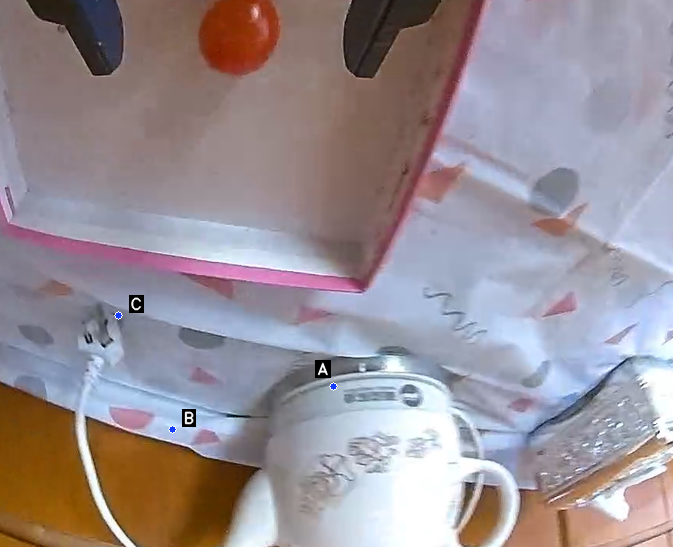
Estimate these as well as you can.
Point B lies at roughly 376 mm from the camera.
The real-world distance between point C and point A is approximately 157 mm.
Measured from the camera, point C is 297 mm away.
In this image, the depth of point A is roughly 336 mm.
